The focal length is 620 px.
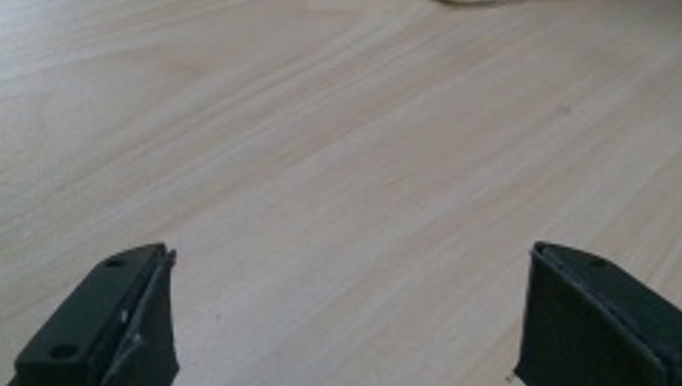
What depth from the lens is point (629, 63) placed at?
11.93 inches

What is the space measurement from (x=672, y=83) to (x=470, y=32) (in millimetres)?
100

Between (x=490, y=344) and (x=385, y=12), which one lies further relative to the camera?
(x=385, y=12)

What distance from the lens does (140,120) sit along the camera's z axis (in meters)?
0.20

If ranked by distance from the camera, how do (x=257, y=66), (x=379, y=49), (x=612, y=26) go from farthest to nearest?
1. (x=612, y=26)
2. (x=379, y=49)
3. (x=257, y=66)

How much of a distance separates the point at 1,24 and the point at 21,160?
6.3 cm

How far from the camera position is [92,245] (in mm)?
163

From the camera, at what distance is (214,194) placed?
186 millimetres

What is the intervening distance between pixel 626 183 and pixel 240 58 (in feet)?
0.51

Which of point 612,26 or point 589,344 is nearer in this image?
point 589,344

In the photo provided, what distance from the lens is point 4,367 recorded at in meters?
0.14

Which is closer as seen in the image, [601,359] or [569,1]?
[601,359]

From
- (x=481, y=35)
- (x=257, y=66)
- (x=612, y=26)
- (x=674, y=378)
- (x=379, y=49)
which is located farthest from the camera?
(x=612, y=26)

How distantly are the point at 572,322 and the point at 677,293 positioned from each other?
0.493ft

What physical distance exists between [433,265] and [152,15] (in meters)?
0.14

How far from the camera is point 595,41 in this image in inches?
12.14

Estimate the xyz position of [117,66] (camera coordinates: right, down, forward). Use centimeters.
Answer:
(-7.6, -4.3, 20.9)

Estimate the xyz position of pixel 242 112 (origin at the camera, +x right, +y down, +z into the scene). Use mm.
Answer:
(-34, -27, 212)

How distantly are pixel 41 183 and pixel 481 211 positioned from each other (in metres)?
0.14

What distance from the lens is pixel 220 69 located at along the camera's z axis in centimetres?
22.3

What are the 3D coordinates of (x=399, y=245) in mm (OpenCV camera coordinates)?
(18, 17, 194)

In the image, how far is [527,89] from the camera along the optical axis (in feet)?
0.88

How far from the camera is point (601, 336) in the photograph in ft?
0.27
